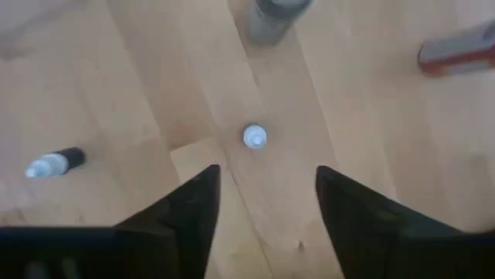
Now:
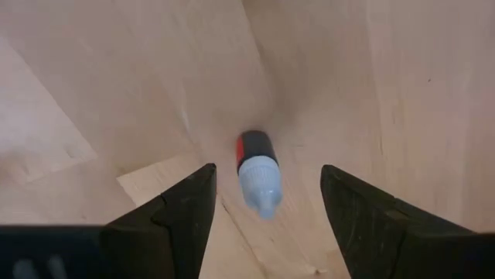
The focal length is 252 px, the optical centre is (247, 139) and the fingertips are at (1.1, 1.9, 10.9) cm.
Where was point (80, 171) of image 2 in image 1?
[148, 145]
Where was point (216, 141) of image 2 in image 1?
[229, 126]
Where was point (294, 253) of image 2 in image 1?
[283, 226]
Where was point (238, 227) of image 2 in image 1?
[242, 197]
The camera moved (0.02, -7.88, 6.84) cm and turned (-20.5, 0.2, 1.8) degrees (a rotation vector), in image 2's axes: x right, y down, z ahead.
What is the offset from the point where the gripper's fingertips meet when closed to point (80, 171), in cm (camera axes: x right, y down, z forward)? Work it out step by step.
Match in image 1: (148, 145)
Lens distortion: small
Corrected for the turn = (148, 145) rotated by (20.5, -0.2, -1.8) degrees = (140, 55)
Shift in y = 55 − 171 = -116 px
Pixels from centre = 55 − 139 = -84 px
Depth = (focal length × move down − pixels from centre × move ahead) ÷ shift = (252 × (-7.88) − (-84) × 6.84) ÷ (-116) = (-1985.76 − (-574.56)) ÷ (-116) = -1411.2 ÷ (-116) = 12.2 cm
Right of the camera = (x − centre x) × depth ÷ focal length = (80 − 247) × 12.2 ÷ 252 = -8.1 cm
Down from the camera = (y − centre y) × depth ÷ focal length = (171 − 139) × 12.2 ÷ 252 = 1.5 cm
Offset = (right, down, depth) − fingertips = (-8.1, 1.5, 12.2) − (1.1, 1.9, 10.9) = (-9.2, -0.4, 1.3) cm
Between the fingers? no
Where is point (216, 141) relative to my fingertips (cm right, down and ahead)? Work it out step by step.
Match in image 1: (229, 126)
Lens distortion: small
Corrected for the turn = (229, 126) rotated by (20.5, -0.2, -1.8) degrees = (225, 30)
Shift in y = 30 − 141 = -111 px
Pixels from centre = 30 − 139 = -109 px
Depth = (focal length × move down − pixels from centre × move ahead) ÷ shift = (252 × (-7.88) − (-109) × 6.84) ÷ (-111) = (-1985.76 − (-745.56)) ÷ (-111) = -1240.2 ÷ (-111) = 11.2 cm
Right of the camera = (x − centre x) × depth ÷ focal length = (216 − 247) × 11.2 ÷ 252 = -1.4 cm
Down from the camera = (y − centre y) × depth ÷ focal length = (141 − 139) × 11.2 ÷ 252 = 0.1 cm
Offset = (right, down, depth) − fingertips = (-1.4, 0.1, 11.2) − (1.1, 1.9, 10.9) = (-2.5, -1.8, 0.3) cm
Between the fingers? maybe
